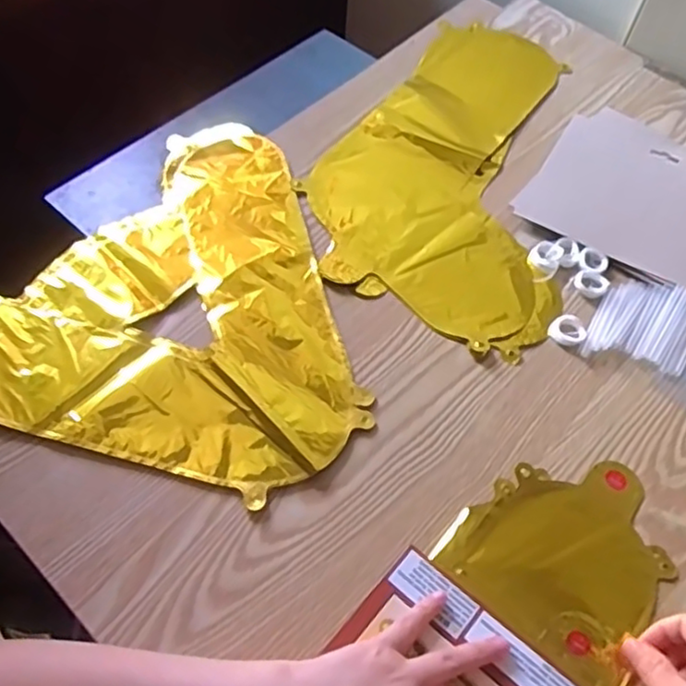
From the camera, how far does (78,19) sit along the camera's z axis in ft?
2.92

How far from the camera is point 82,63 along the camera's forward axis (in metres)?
0.90

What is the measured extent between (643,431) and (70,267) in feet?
1.62

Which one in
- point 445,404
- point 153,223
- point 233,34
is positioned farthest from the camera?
point 233,34

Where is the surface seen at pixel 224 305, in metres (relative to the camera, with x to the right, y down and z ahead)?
(-0.101, -0.032, 0.570)

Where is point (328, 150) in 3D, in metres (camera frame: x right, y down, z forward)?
(-0.016, -0.191, 0.680)

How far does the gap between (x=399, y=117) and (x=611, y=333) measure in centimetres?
31.0

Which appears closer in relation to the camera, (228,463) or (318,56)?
(228,463)

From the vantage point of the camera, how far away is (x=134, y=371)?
20.66 inches

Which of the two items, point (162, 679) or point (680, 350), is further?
point (680, 350)

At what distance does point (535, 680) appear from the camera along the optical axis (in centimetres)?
42.6

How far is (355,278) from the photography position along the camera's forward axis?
23.61 inches

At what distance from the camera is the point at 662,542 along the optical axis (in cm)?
48.6

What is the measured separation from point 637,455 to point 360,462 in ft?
0.69

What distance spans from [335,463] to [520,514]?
0.452ft

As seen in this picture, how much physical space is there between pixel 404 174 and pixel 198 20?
1.679ft

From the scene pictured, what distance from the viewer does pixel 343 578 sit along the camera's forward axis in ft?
1.48

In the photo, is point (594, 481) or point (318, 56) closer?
point (594, 481)

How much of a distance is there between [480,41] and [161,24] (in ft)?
1.48

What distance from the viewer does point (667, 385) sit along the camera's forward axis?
55.9cm

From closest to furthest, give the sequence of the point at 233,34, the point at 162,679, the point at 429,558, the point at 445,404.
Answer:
1. the point at 162,679
2. the point at 429,558
3. the point at 445,404
4. the point at 233,34

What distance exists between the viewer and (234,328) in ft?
1.82

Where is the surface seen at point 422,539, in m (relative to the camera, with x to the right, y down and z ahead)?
(0.056, 0.139, 0.472)
